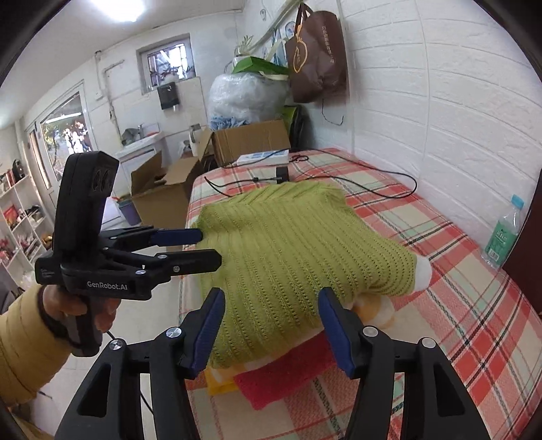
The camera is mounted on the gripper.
> What's the z-distance of the sweater at pixel (x=291, y=250) from the camera, in cm? Round it. Format: JSON
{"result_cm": 18}
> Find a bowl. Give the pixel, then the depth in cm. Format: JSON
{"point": null, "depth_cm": null}
